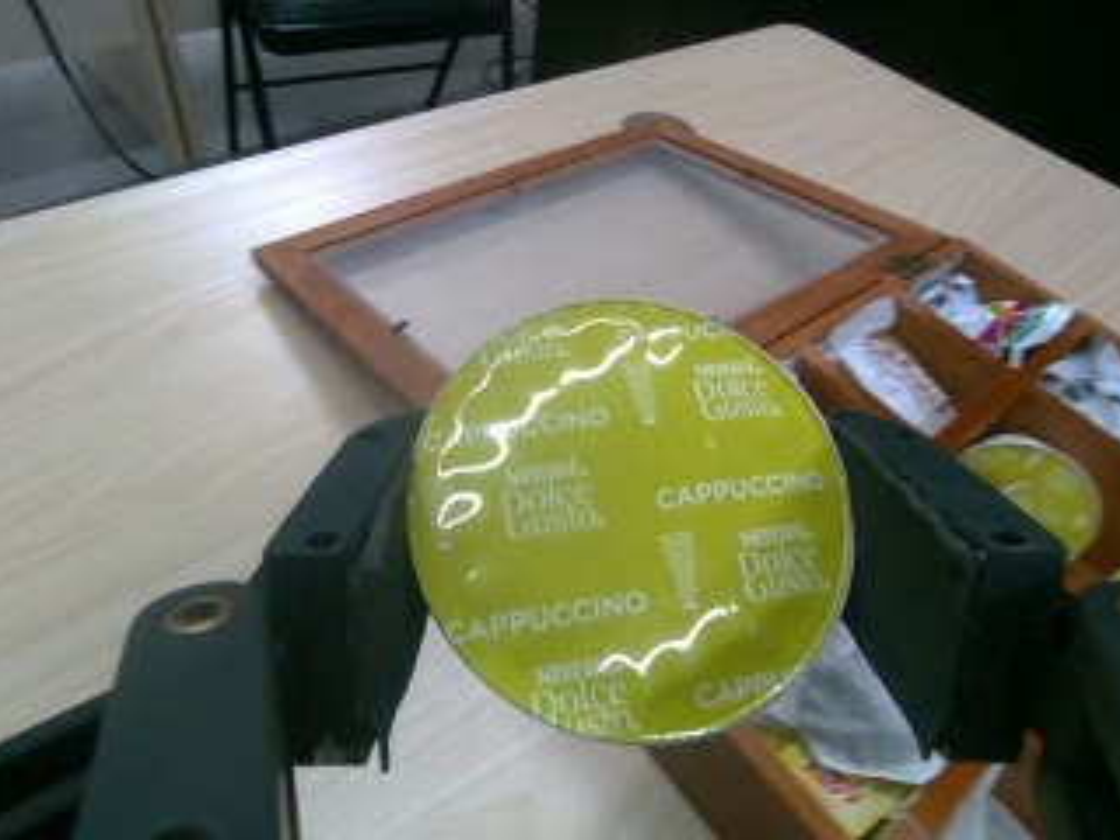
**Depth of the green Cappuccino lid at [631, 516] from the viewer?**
That's 8.4 cm.

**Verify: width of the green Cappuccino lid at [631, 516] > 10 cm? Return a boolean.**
False

